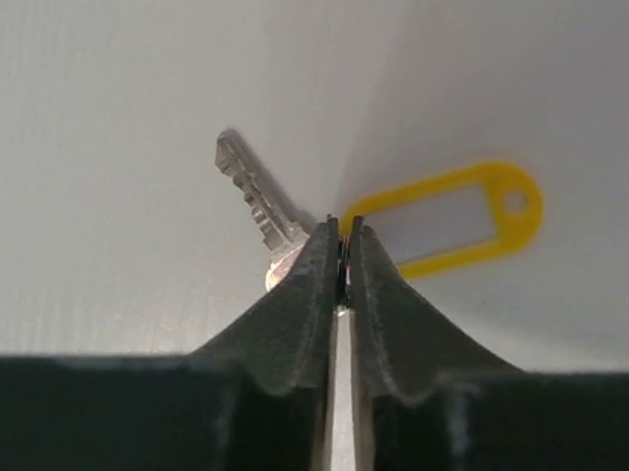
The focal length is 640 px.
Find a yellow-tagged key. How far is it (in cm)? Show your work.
Location: (473, 205)
Opposite edges: (432, 178), (456, 266)
Apparent size = sqrt((456 - 432)**2 + (266 - 178)**2) = 91 px
Real size ~ 2.2 cm
Distance from the camera = focal length * real size / apparent size = 640 * 2.2 / 91 = 15.5 cm
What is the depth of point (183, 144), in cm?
16.6
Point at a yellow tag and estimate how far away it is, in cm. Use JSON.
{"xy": [504, 183], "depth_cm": 14.9}
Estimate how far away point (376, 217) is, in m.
0.157
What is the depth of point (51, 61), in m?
0.172
